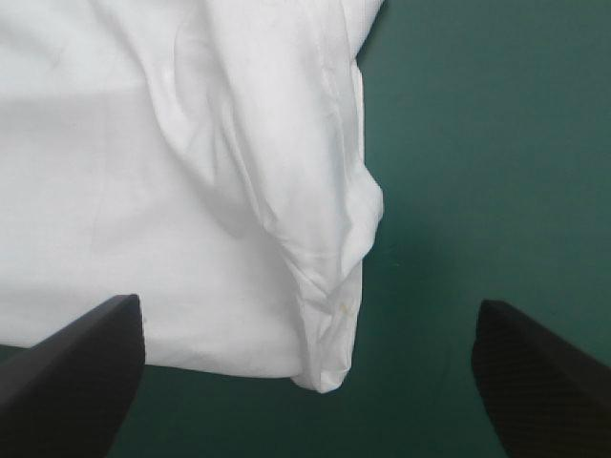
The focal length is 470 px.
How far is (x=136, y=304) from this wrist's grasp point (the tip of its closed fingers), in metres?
0.044

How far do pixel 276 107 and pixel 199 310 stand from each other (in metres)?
0.124

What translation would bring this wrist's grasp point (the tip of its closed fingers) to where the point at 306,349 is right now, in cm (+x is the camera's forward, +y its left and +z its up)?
(11.7, 0.0, -4.0)

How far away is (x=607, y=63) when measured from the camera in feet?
0.804

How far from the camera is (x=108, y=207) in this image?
0.277 m

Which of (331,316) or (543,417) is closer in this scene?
(543,417)

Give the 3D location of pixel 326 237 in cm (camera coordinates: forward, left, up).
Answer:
(22.4, -1.1, -1.4)

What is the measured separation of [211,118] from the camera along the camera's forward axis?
246mm

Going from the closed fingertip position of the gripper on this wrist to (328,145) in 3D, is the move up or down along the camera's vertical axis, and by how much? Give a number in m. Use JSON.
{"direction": "up", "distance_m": 0.062}

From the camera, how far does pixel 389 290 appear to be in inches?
10.24

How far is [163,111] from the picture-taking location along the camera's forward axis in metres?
0.263

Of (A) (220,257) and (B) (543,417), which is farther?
(A) (220,257)

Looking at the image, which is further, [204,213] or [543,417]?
[204,213]

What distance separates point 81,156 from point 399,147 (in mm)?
185

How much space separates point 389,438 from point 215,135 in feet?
0.616

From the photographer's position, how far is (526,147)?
251mm

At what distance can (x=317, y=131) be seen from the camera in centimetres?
22.6

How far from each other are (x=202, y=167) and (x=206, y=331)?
9.2 centimetres

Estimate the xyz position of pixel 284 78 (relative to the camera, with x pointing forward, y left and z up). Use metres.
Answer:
(0.225, 0.009, 0.061)

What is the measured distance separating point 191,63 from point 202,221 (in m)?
0.089

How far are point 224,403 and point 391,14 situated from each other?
238mm

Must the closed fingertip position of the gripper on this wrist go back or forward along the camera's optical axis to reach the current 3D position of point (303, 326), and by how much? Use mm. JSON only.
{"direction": "forward", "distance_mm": 115}

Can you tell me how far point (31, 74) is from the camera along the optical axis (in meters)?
0.285

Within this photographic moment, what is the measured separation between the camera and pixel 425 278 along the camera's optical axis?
0.258 meters

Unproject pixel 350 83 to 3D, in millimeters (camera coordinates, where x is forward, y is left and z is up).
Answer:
(254, -25, 67)
